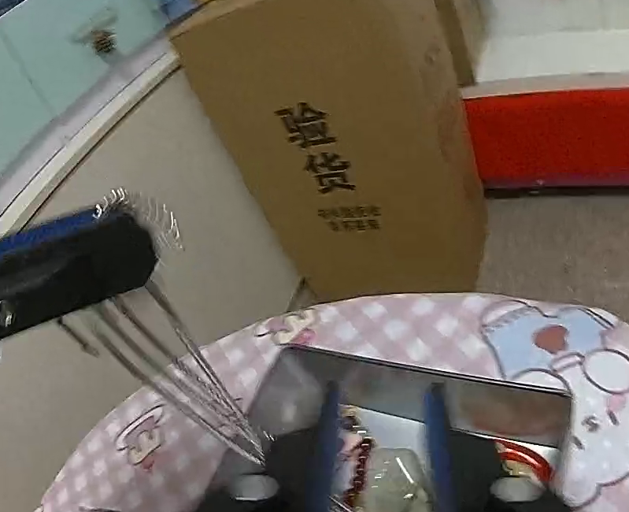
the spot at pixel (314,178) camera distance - 1.03 metres.
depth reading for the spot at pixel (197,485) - 0.29 metres.
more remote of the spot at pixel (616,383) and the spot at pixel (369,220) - The spot at pixel (369,220).
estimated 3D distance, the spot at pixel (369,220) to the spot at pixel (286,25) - 0.47 metres.
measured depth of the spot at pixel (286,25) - 0.77 metres.
